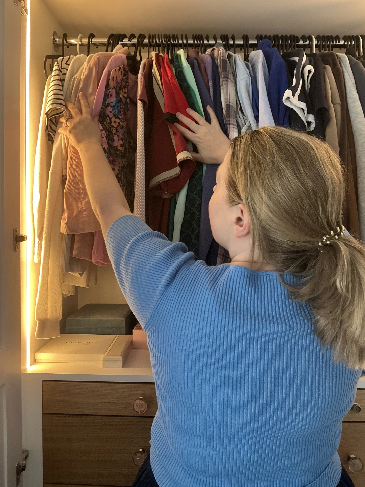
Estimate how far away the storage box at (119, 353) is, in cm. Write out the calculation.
Endpoints: (126, 334), (110, 367)
Physical size ≈ 11.8 cm
Apparent size = √((126 − 110)² + (367 − 334)²) = 37 px
Focal length ≈ 390 px
Distance = focal length × physical size ÷ apparent size = 390 × 11.8 ÷ 37 = 124.4 cm
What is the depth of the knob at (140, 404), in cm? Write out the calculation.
Endpoints: (140, 396), (140, 414)
Physical size ≈ 4.9 cm
Apparent size = 414 − 396 = 18 px
Distance = focal length × physical size ÷ apparent size = 390 × 4.9 ÷ 18 = 106.2 cm
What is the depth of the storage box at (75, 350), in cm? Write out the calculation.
Endpoints: (35, 359), (116, 335)
Physical size ≈ 28.0 cm
Apparent size = √((116 − 35)² + (359 − 335)²) = 84 px
Distance = focal length × physical size ÷ apparent size = 390 × 28.0 ÷ 84 = 130.0 cm
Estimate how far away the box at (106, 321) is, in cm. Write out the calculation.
Endpoints: (66, 320), (137, 322)
Physical size ≈ 27.9 cm
Apparent size = √((137 − 66)² + (322 − 320)²) = 71 px
Distance = focal length × physical size ÷ apparent size = 390 × 27.9 ÷ 71 = 153.3 cm
